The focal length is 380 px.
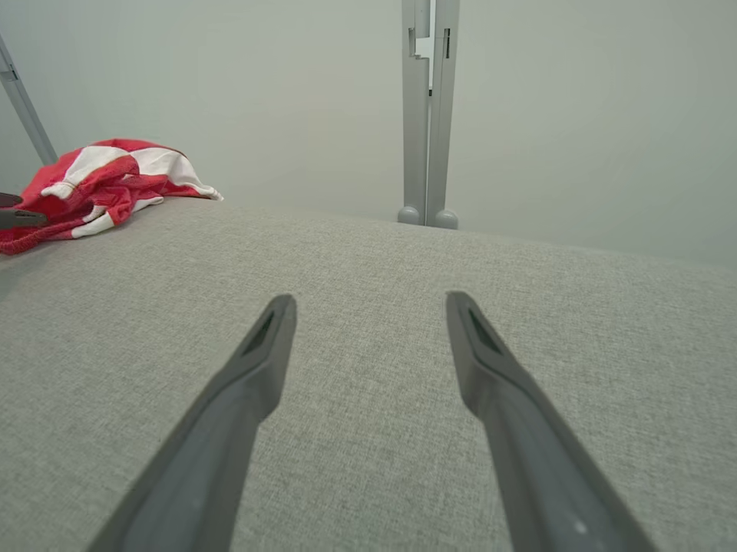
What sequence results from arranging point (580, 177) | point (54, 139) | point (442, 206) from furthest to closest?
point (54, 139) > point (442, 206) > point (580, 177)

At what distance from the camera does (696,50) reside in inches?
16.34

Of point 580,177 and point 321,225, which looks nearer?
point 321,225

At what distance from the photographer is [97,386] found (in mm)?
194

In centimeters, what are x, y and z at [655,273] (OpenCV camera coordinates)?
(19.9, -0.2, 26.6)

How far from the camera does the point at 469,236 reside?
0.321 metres

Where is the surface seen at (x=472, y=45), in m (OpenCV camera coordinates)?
(0.136, -0.302, 0.495)

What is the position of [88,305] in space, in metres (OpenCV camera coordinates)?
(-0.193, 0.021, 0.252)

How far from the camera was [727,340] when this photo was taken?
0.675 ft

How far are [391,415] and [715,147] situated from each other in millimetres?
545

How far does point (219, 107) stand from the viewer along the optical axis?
0.695 meters

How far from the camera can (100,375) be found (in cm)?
20.0

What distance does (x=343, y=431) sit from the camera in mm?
167

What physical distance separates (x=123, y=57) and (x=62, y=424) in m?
0.807

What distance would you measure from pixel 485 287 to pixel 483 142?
37.7cm

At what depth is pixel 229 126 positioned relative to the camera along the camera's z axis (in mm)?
709

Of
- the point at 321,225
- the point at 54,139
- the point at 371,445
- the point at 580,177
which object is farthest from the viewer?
the point at 54,139

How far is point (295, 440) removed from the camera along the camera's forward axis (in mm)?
164

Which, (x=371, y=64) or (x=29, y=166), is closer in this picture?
(x=371, y=64)

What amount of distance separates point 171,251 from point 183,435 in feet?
0.922

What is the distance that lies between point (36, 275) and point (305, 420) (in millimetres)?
279

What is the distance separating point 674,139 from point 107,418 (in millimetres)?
630

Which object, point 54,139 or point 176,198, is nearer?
point 176,198
